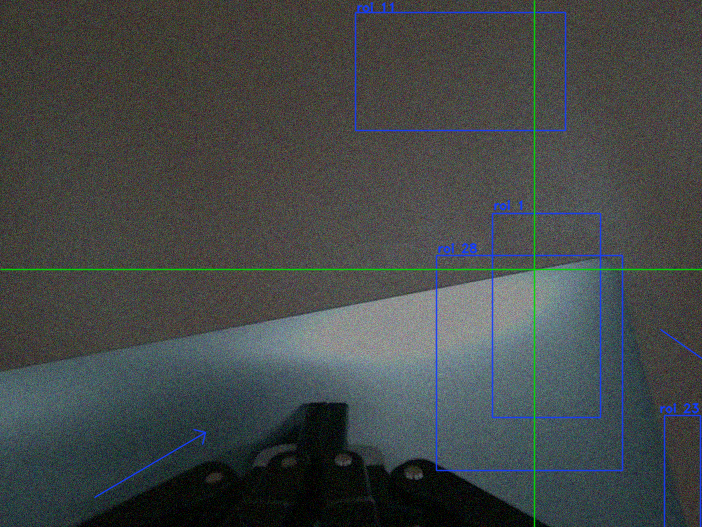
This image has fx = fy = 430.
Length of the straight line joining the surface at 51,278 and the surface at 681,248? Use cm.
28.3
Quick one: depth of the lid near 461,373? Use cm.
17.7
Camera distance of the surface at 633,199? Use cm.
20.9
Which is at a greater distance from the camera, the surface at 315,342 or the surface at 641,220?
surface at 641,220
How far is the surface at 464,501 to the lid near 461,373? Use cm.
8.2
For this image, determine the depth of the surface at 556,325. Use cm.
18.7
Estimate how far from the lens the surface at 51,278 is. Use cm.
16.2
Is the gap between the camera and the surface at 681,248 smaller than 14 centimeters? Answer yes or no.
no
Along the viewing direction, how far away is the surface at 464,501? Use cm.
9.8
